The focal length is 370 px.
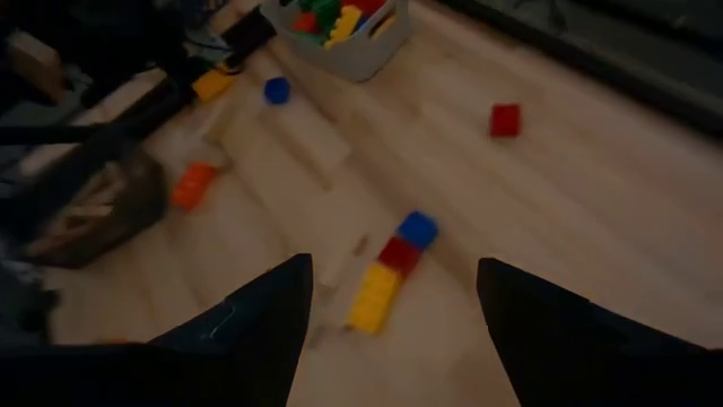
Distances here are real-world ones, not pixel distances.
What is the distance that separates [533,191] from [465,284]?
0.400ft

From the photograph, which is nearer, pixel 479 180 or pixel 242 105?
pixel 479 180

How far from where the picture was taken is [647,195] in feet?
1.148

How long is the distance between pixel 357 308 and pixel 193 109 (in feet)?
1.512

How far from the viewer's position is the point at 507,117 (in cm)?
41.0

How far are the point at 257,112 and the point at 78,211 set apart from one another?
11.19 inches

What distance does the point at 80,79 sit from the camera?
82.9 centimetres

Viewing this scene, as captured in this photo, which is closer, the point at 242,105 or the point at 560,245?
the point at 560,245

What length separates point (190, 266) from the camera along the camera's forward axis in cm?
47.4

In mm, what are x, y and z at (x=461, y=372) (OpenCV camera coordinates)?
(88, 151, 331)

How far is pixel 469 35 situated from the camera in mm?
507

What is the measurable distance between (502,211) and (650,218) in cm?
13.1

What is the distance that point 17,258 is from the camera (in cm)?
48.6

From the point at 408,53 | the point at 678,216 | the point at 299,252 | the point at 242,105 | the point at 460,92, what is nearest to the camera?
the point at 678,216

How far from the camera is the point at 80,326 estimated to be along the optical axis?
1.589 feet

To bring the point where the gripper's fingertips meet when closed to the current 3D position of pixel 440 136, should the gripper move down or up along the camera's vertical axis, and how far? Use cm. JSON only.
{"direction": "up", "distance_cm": 10.3}

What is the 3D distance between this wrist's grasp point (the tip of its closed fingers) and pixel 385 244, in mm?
275

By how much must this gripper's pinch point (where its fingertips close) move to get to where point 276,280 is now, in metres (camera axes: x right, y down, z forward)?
(-0.031, -0.001, -0.025)

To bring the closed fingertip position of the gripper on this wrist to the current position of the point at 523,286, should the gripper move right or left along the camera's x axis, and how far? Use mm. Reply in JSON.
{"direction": "right", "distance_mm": 25}

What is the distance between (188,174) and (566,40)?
523 millimetres

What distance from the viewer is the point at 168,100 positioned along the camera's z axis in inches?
24.28

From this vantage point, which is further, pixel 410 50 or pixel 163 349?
pixel 410 50

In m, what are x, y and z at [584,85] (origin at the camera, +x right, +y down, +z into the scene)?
(0.255, -0.139, 0.421)

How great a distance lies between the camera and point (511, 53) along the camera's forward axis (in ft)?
1.547

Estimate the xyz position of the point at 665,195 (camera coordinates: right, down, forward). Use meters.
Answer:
(0.286, -0.010, 0.345)

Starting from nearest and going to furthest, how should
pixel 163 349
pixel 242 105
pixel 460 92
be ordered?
pixel 163 349, pixel 460 92, pixel 242 105

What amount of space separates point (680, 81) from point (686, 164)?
94 millimetres
